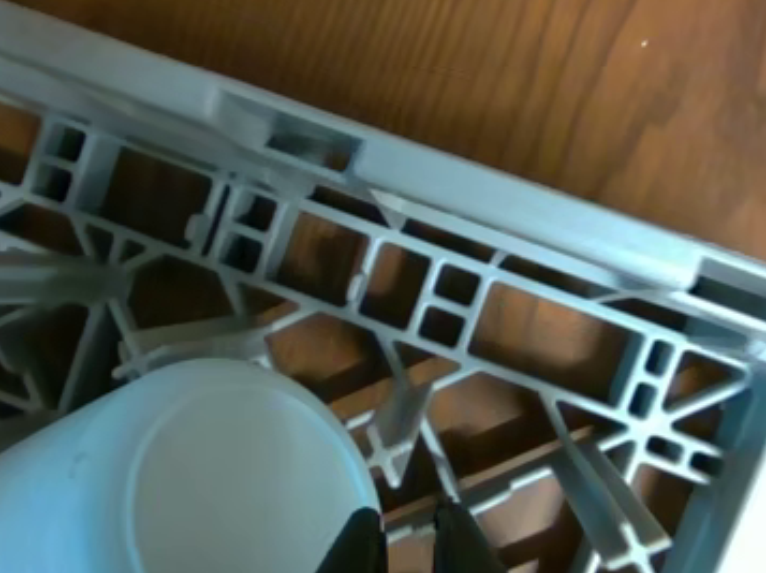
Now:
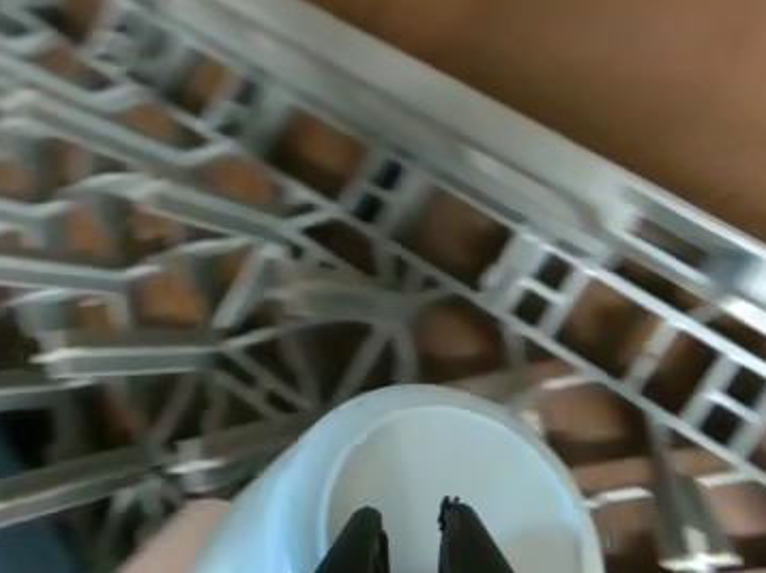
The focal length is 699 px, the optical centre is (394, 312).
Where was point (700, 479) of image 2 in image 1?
[436, 385]
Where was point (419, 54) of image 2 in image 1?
[83, 12]
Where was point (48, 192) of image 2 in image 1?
out of view
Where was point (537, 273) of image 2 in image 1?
[243, 217]
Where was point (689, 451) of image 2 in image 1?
[424, 361]
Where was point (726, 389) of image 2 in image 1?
[439, 291]
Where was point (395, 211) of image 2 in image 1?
[78, 180]
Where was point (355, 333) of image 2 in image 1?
[74, 321]
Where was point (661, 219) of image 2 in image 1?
[275, 122]
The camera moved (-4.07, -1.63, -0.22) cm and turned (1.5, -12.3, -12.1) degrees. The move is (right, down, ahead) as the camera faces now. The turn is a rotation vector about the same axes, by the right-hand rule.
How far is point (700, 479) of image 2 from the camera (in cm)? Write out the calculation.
In image 1: (436, 385)
Lens distortion: small
Corrected for the turn = (436, 385) rotated by (-1.5, 12.3, 12.1) degrees = (571, 430)
Parallax in x = 571 - 700 = -129 px
Pixels from centre = 571 - 394 = 177 px
Depth = (focal length * move right - pixels from centre * move ahead) / parallax = (699 * (-4.07) - 177 * (-0.22)) / (-129) = (-2844.93 - (-38.94)) / (-129) = -2805.99 / (-129) = 21.8 cm
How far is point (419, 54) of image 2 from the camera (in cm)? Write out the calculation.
In image 1: (83, 12)
Lens distortion: small
Corrected for the turn = (83, 12) rotated by (-1.5, 12.3, 12.1) degrees = (312, 11)
Parallax in x = 312 - 419 = -107 px
Pixels from centre = 312 - 394 = -82 px
Depth = (focal length * move right - pixels from centre * move ahead) / parallax = (699 * (-4.07) - (-82) * (-0.22)) / (-107) = (-2844.93 - 18.04) / (-107) = -2862.97 / (-107) = 26.8 cm
